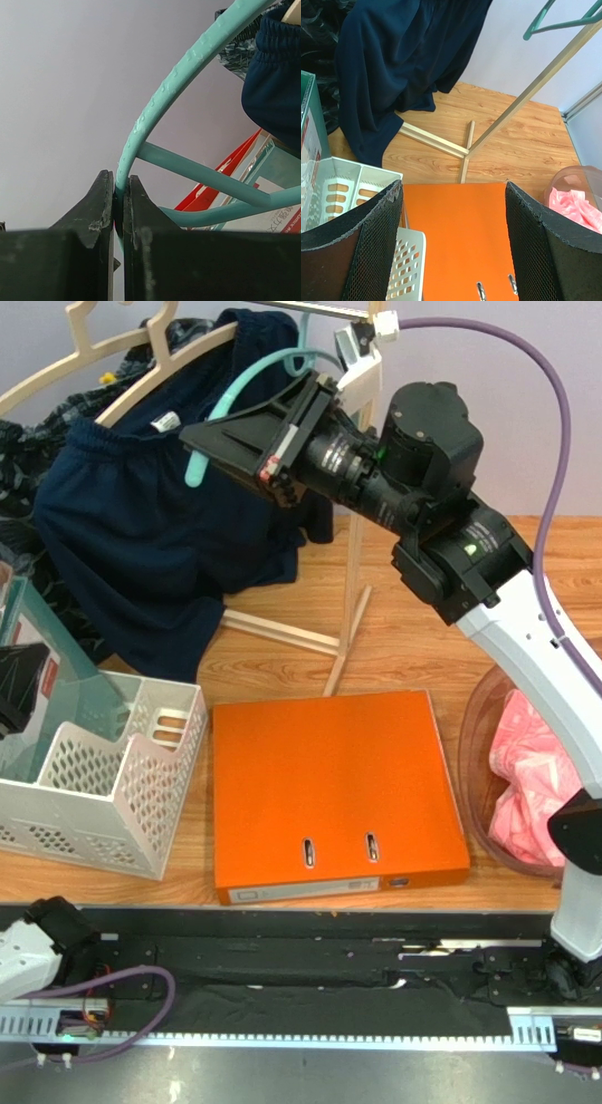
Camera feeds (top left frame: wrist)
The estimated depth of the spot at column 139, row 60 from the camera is sixty-one centimetres.
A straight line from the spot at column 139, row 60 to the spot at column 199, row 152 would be twenty-five centimetres long.
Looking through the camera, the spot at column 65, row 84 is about sixty-one centimetres away.
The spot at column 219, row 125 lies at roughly sixty-nine centimetres from the camera.
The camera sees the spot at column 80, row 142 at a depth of sixty-six centimetres.
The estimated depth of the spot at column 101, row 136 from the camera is sixty-six centimetres.
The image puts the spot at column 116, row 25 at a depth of fifty-eight centimetres.
